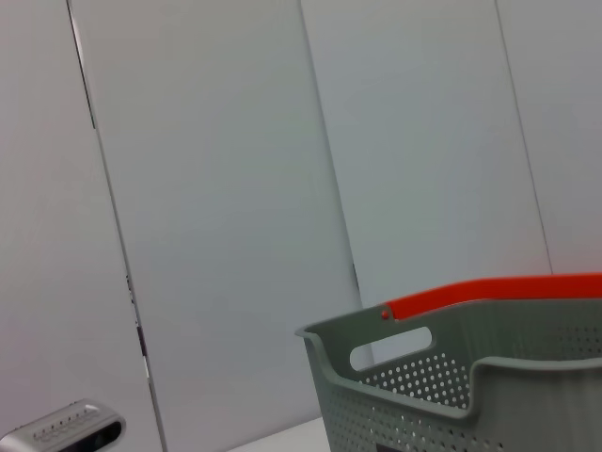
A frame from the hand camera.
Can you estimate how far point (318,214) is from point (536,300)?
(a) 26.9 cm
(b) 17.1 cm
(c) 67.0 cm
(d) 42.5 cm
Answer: (d) 42.5 cm
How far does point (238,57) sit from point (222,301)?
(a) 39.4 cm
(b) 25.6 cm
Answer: (a) 39.4 cm
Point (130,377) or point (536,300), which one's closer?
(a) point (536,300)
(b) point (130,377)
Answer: (a) point (536,300)
